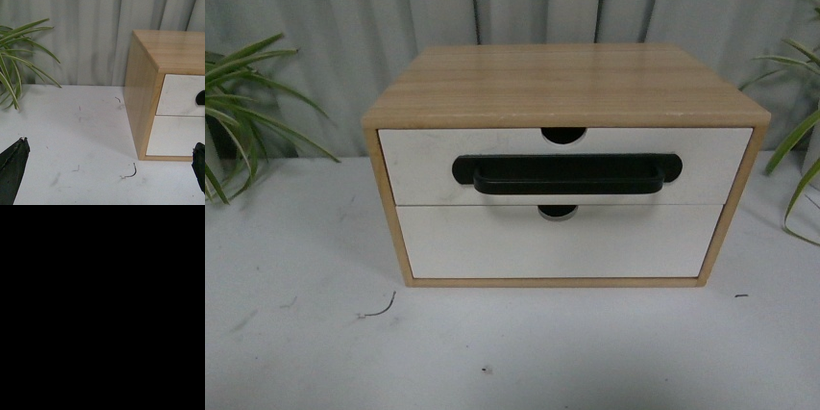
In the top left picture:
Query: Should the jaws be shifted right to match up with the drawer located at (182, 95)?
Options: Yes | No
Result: Yes
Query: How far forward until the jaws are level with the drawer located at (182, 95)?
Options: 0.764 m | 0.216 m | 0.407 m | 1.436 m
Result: 0.216 m
